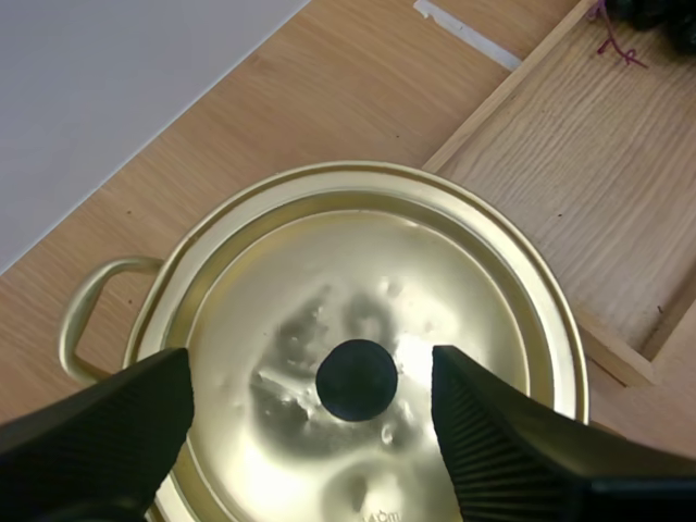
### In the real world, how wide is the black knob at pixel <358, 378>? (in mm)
Approx. 29 mm.

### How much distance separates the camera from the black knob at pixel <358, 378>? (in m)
Approx. 0.147 m.

